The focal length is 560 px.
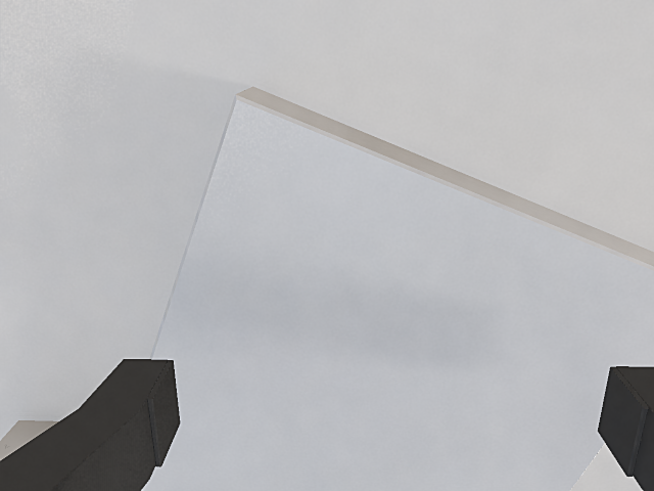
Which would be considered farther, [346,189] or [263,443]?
[263,443]

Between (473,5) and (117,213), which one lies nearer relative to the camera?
(473,5)

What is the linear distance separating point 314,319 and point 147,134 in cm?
6.5

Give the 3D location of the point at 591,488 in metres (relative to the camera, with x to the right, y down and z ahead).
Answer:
(0.083, 0.077, 0.177)

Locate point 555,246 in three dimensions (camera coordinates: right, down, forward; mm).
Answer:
(52, 0, 127)

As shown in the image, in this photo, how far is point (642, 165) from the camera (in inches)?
5.54

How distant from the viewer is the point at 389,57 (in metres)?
0.14

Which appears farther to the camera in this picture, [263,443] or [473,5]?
[263,443]

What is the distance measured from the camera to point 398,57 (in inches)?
5.34

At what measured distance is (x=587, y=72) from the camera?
13.4 centimetres

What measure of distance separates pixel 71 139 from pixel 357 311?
0.09m

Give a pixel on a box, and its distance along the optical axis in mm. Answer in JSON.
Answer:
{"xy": [386, 321], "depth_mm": 136}

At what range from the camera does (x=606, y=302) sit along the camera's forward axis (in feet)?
0.43

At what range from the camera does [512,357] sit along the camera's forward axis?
0.451ft

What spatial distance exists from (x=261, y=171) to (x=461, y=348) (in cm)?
6.5

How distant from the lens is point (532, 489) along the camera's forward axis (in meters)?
0.15

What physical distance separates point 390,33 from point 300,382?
0.09m

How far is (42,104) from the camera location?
0.477 ft
